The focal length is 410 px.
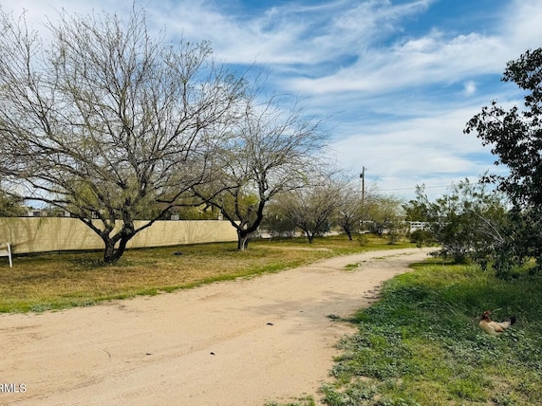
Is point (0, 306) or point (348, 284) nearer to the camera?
point (0, 306)

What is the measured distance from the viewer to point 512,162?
26.7 ft

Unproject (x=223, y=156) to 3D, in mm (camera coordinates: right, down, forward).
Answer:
(-1485, -1437, 12723)

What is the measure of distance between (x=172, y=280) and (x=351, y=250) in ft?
40.6

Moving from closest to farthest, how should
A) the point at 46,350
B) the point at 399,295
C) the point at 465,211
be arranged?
the point at 46,350
the point at 399,295
the point at 465,211

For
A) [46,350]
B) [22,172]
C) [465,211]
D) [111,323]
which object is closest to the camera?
[46,350]

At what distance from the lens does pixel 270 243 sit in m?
26.9

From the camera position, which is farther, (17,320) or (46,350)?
(17,320)

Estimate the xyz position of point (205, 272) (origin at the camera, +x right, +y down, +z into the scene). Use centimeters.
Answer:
(-181, 193, 1125)

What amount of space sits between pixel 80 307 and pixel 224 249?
14.0 m

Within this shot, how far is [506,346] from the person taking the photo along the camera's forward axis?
16.2 feet

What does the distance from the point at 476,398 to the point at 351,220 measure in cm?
2976

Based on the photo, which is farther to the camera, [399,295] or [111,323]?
[399,295]

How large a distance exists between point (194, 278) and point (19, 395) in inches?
265

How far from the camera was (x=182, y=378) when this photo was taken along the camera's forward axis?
3814mm

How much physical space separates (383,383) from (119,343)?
3.04 m

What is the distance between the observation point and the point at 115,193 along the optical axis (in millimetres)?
10918

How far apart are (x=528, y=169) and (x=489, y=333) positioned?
3.90m

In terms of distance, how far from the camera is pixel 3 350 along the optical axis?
14.5ft

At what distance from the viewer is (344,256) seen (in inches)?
677

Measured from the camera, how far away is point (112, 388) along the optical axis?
355 cm

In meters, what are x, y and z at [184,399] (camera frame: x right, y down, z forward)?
(-0.72, 1.63, 3.37)

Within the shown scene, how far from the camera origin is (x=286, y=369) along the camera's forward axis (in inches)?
163
